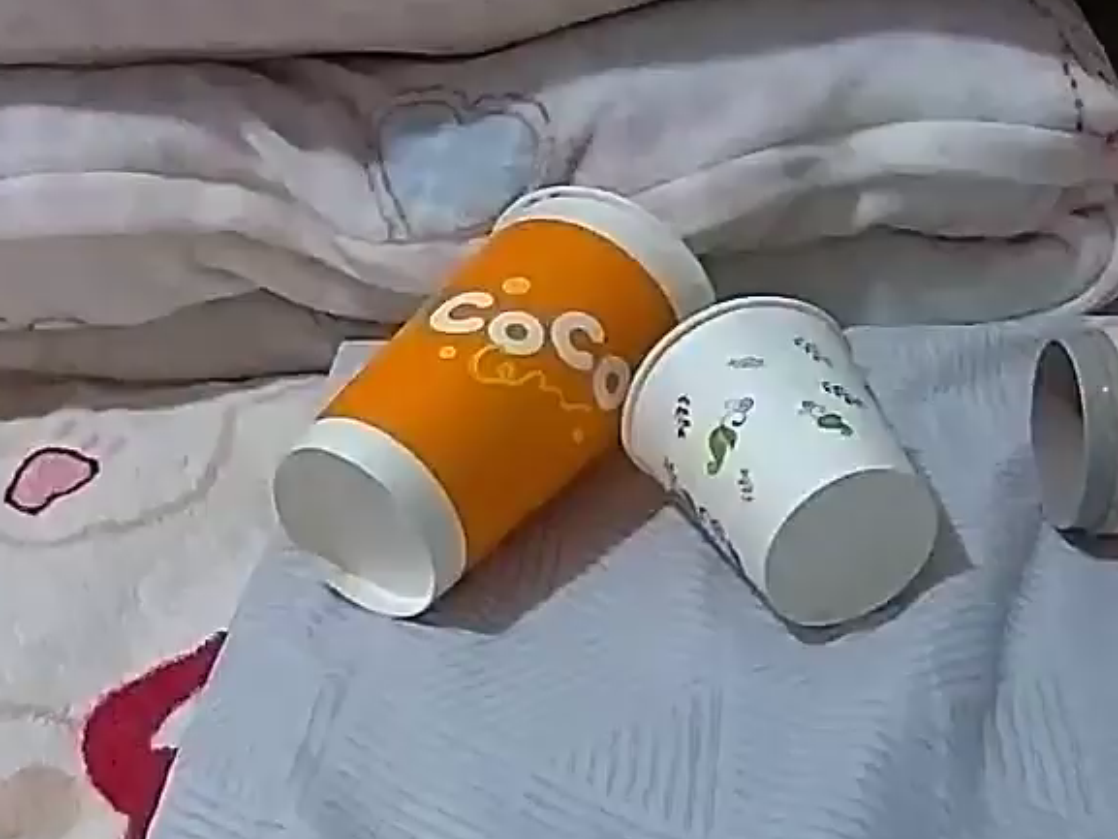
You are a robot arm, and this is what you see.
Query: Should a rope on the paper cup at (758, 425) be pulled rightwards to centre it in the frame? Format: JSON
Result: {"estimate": "no"}
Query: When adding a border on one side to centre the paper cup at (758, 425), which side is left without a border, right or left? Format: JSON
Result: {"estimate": "left"}
